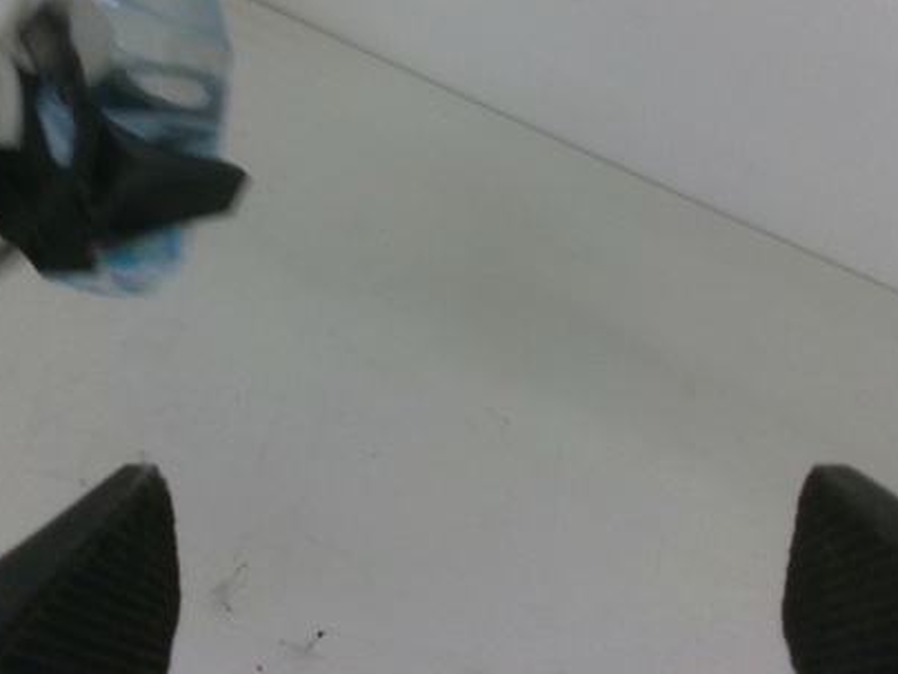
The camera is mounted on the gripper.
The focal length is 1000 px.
Quick check: fingertips to the bottle, along the approach axis, how far? Tell me briefly.
=> Roughly 250 millimeters ahead of the tips.
The gripper should point straight at the bottle. How far must it move in each in-plane direction? Answer in a sentence.
=> Translate 102 millimeters to the left and 7 millimeters up.
